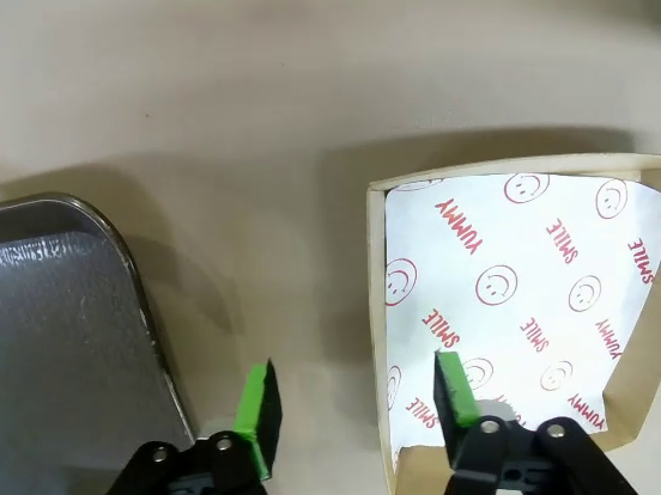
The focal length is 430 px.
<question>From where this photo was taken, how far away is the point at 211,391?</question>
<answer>18.0 cm.</answer>
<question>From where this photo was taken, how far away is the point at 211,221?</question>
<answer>15.3 cm.</answer>
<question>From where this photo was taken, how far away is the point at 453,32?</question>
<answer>13.0 cm.</answer>
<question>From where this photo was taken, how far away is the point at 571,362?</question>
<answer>17.9 cm.</answer>
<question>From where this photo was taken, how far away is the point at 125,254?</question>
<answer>14.8 cm.</answer>
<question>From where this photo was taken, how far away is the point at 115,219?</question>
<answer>15.2 cm.</answer>
